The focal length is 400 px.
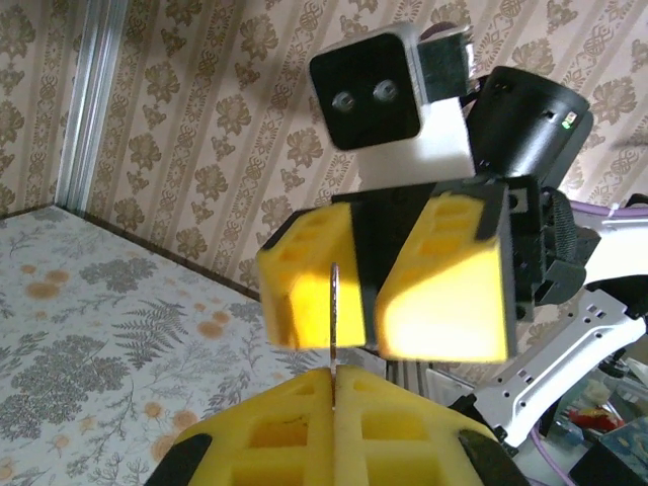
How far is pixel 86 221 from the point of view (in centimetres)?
81.0

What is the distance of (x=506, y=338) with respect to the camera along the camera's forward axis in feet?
0.35

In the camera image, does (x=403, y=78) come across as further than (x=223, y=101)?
No

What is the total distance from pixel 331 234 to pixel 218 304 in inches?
23.52

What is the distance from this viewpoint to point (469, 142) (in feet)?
0.72

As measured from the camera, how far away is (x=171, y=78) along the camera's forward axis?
70.3 centimetres

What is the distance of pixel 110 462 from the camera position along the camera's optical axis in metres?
0.39

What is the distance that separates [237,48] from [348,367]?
70.5 cm

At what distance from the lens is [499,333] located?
0.10 meters

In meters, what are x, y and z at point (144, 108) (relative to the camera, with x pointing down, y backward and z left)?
(-0.251, -0.728, 0.341)

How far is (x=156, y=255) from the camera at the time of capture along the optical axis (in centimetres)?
74.5

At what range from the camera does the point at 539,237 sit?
151mm

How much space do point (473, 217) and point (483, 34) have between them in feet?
2.04

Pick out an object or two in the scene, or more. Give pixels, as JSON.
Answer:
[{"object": "key", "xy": [333, 314]}]

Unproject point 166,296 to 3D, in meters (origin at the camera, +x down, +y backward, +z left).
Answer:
(0.087, -0.654, 0.268)

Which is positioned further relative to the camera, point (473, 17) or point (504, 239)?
point (473, 17)

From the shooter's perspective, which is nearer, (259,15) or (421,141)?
(421,141)

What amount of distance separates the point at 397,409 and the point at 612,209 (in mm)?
368
